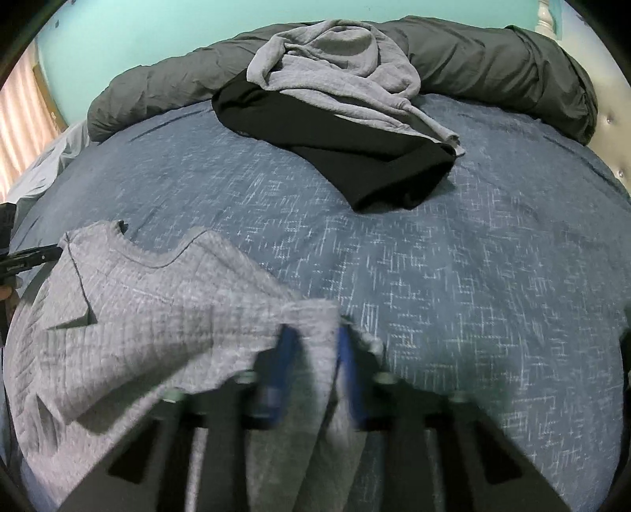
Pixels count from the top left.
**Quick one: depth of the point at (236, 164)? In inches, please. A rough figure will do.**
~11 in.

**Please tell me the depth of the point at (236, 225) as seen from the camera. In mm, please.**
~210 mm.

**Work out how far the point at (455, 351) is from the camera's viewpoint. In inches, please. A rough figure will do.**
~5 in.

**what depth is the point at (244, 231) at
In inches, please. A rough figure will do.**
~8 in.

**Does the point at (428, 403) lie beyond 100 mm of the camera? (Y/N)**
N.

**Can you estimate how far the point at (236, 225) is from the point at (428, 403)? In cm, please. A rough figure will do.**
~20 cm.

